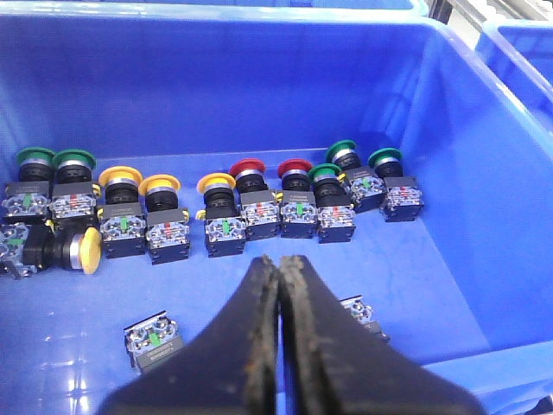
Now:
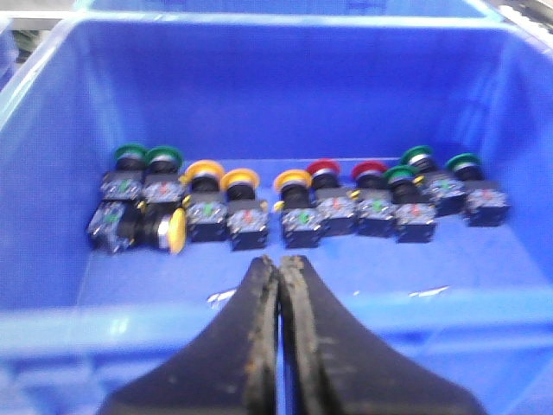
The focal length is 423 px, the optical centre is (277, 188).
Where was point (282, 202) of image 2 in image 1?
[204, 211]
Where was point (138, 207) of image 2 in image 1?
[46, 224]
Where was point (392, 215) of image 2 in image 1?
[315, 219]
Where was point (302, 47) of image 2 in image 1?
[221, 45]
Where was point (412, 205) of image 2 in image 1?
[334, 207]
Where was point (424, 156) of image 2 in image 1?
[348, 151]
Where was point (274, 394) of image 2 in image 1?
on the gripper
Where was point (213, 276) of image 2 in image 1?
[133, 294]
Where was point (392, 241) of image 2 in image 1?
[315, 242]
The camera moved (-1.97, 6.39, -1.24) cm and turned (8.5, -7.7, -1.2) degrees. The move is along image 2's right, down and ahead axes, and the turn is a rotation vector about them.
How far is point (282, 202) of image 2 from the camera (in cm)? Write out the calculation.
Same point in image 1: (204, 211)
Lens distortion: small
With the camera's turn undone = (204, 211) rotated by (-8.5, 7.7, 1.2) degrees = (260, 273)
Shift in y = 273 - 202 = 71 px
Pixels from centre = 273 - 188 = 85 px
Depth = (focal length * move down - pixels from centre * move ahead) / shift = (423 * 6.39 - 85 * (-1.24)) / 71 = (2702.97 - (-105.4)) / 71 = 2808.37 / 71 = 39.6 cm
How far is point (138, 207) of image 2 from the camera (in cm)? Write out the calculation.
Same point in image 1: (46, 224)
Lens distortion: small
With the camera's turn undone = (46, 224) rotated by (-8.5, 7.7, 1.2) degrees = (110, 280)
Shift in y = 280 - 207 = 73 px
Pixels from centre = 280 - 188 = 92 px
Depth = (focal length * move down - pixels from centre * move ahead) / shift = (423 * 6.39 - 92 * (-1.24)) / 73 = (2702.97 - (-114.08)) / 73 = 2817.05 / 73 = 38.6 cm
